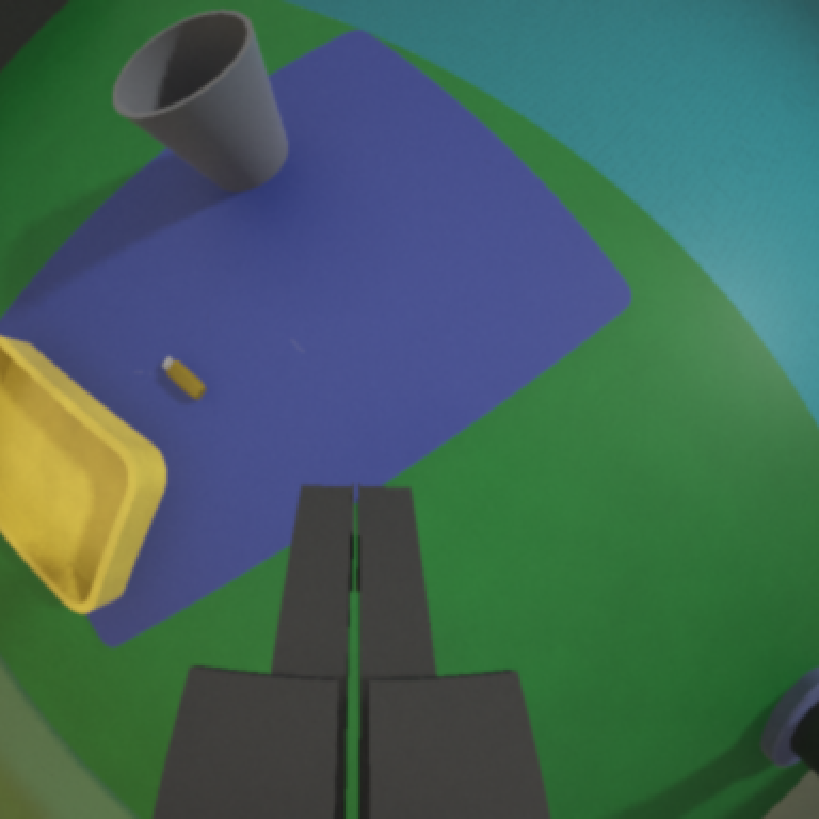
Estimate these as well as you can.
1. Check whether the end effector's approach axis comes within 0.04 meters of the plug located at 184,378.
No
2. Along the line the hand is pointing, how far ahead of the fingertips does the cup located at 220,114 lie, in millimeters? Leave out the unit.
148
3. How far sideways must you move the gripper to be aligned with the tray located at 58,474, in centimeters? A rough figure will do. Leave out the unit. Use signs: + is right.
-23
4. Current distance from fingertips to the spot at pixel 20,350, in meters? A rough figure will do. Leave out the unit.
0.31
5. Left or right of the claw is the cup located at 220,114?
left
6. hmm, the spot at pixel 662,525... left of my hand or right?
right
